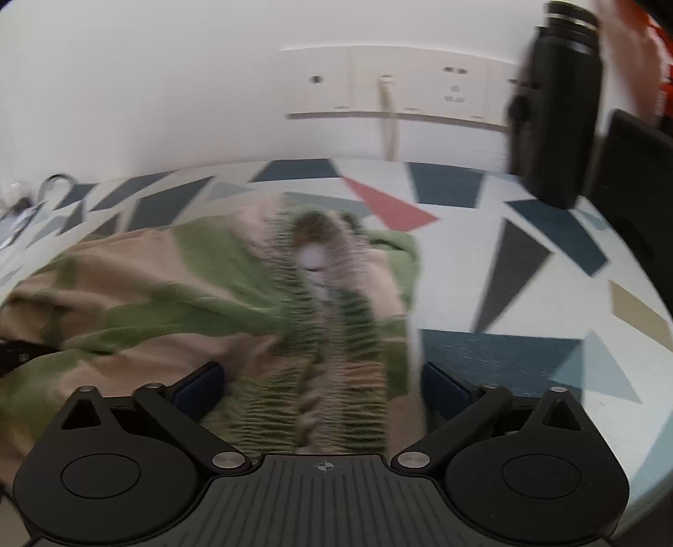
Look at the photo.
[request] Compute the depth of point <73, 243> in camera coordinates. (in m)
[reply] 0.324 m
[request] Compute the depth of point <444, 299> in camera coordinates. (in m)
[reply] 0.194 m
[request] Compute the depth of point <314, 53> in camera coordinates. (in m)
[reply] 0.306 m
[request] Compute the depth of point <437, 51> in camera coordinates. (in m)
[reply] 0.275 m
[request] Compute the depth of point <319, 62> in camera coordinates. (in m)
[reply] 0.313 m
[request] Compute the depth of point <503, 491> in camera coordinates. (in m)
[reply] 0.043 m
